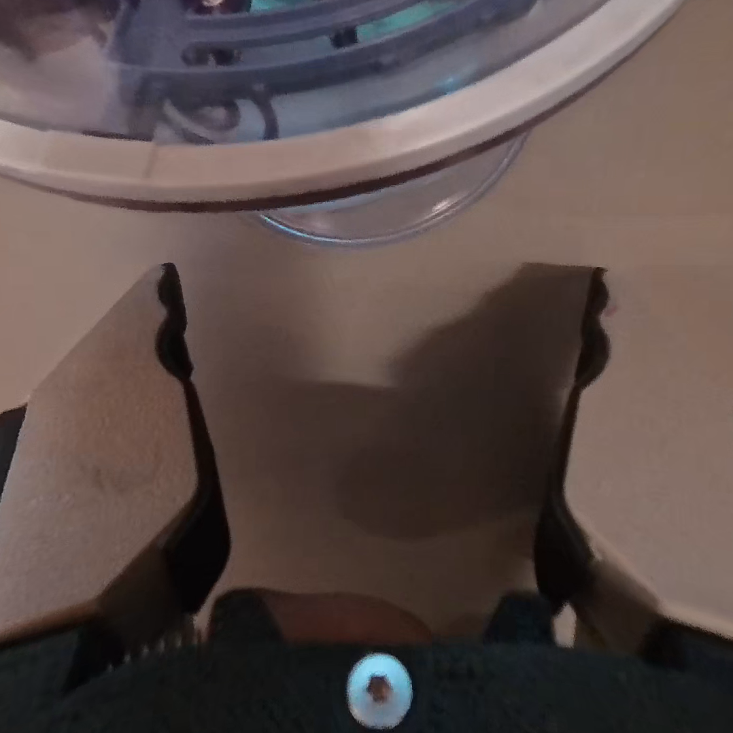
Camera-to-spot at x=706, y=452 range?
7.8 cm
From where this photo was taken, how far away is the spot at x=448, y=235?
15.8 cm
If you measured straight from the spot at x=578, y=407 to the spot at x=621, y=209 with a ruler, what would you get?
8.9 cm
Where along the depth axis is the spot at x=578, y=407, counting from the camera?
8.6 cm
